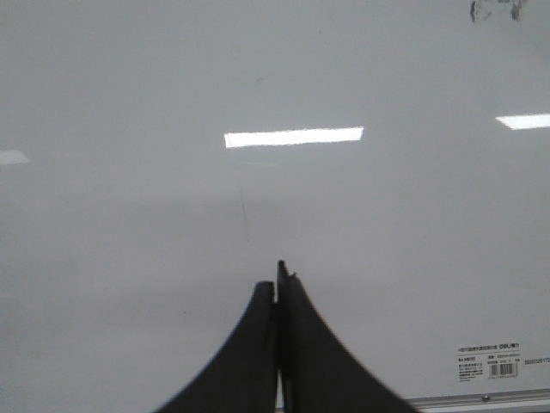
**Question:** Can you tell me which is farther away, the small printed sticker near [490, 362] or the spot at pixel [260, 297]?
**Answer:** the small printed sticker near [490, 362]

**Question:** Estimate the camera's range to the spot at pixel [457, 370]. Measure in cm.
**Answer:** about 32.0 centimetres

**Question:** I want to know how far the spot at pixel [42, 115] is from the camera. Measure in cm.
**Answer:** about 30.4 centimetres

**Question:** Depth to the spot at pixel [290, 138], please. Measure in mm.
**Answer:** about 305 millimetres

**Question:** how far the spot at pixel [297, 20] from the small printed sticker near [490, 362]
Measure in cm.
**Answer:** about 28.9 centimetres

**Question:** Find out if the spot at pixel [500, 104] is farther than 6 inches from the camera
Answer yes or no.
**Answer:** yes

